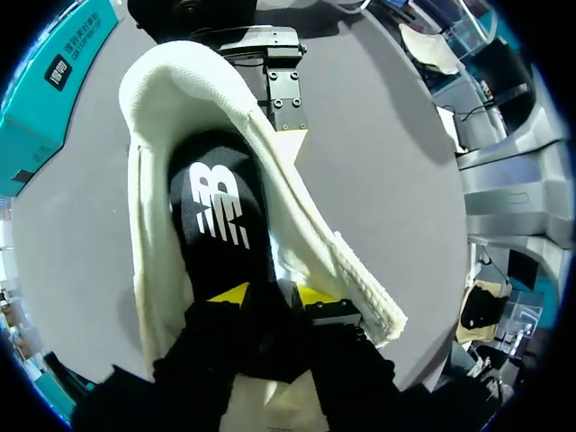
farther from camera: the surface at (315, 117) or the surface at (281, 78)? The surface at (315, 117).
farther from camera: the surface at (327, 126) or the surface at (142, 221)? The surface at (327, 126).
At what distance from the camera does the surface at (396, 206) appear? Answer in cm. 18.5 centimetres.
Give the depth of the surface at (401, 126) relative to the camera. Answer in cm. 19.4 centimetres.
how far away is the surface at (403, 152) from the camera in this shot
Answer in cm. 19.1 centimetres.
